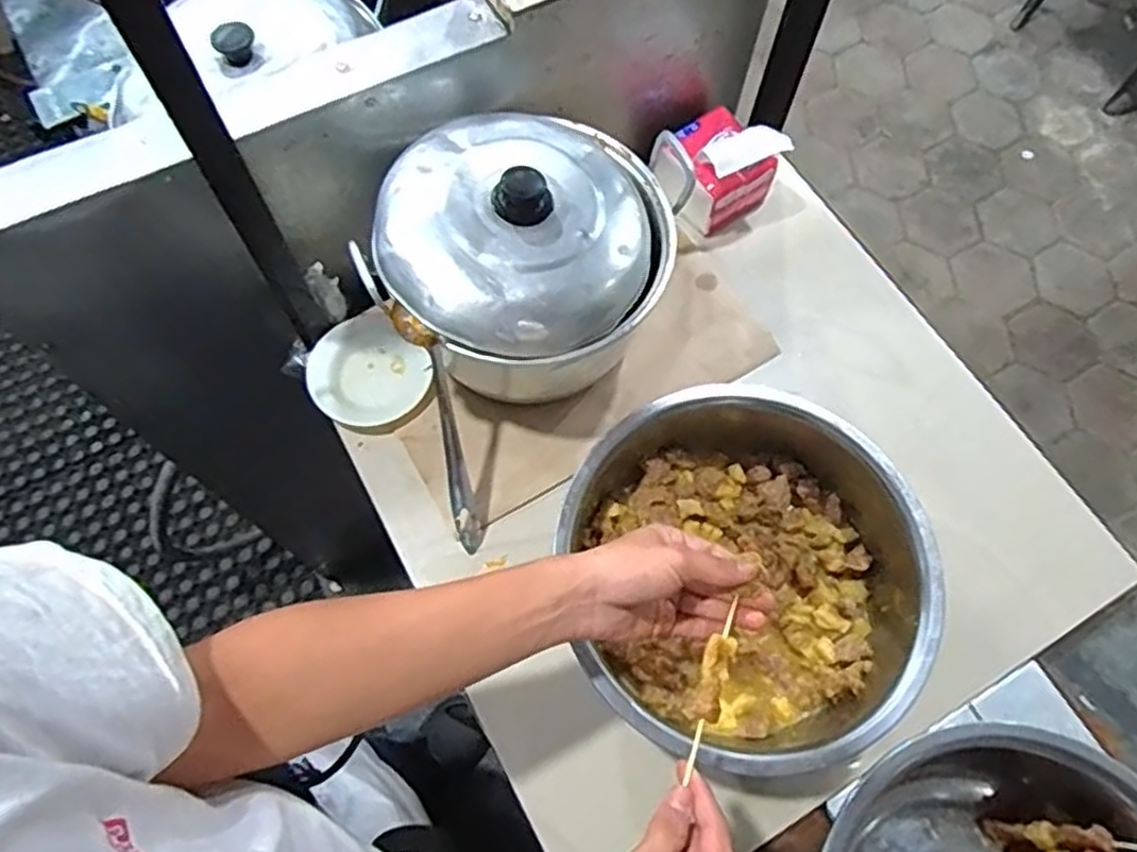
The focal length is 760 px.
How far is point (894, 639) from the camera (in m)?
0.570
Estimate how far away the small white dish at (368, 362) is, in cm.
76.1
